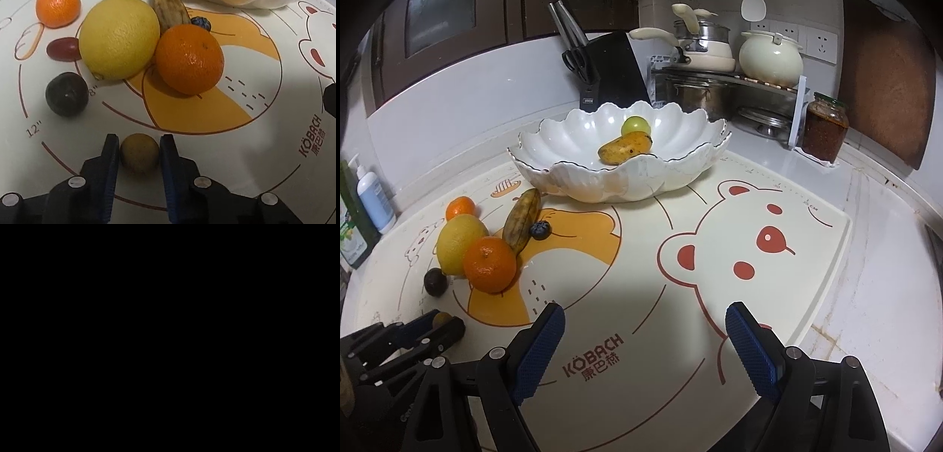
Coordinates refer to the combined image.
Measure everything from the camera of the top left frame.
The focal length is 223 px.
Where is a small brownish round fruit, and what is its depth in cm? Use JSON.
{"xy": [139, 152], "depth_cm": 11.0}
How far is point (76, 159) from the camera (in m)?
0.12
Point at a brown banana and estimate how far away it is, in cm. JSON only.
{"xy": [170, 7], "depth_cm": 18.4}
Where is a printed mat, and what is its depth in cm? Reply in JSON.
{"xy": [268, 150], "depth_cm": 12.6}
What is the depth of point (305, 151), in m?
0.12
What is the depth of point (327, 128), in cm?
13.3
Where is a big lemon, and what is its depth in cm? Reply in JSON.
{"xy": [119, 38], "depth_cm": 12.9}
